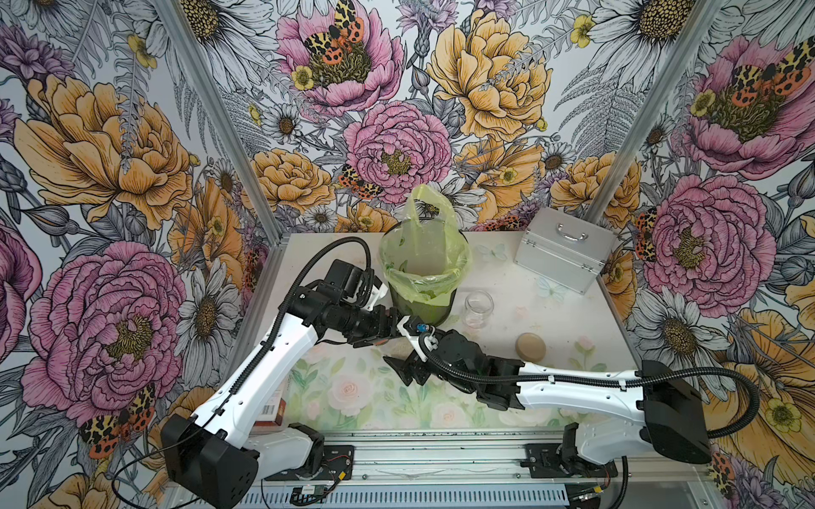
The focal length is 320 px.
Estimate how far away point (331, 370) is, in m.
0.90
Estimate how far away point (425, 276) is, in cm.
76.2
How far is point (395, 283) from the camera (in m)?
0.78
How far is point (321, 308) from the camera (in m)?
0.52
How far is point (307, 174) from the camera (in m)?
1.07
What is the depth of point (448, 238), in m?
0.89
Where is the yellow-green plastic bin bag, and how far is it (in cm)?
(425, 255), 98.7 cm
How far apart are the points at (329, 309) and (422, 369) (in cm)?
24.5
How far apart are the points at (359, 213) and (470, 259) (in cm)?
56.0
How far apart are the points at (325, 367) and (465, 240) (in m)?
0.53
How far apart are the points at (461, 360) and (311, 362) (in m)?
0.54
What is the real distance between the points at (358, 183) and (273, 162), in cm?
27.4
